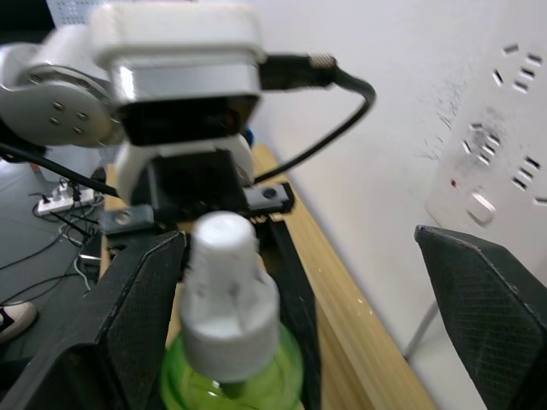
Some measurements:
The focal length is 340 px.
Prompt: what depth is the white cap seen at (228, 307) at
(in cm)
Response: 9.2 centimetres

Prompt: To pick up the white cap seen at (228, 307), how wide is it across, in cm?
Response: 2.8 centimetres

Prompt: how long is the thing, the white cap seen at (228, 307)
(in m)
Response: 0.048 metres

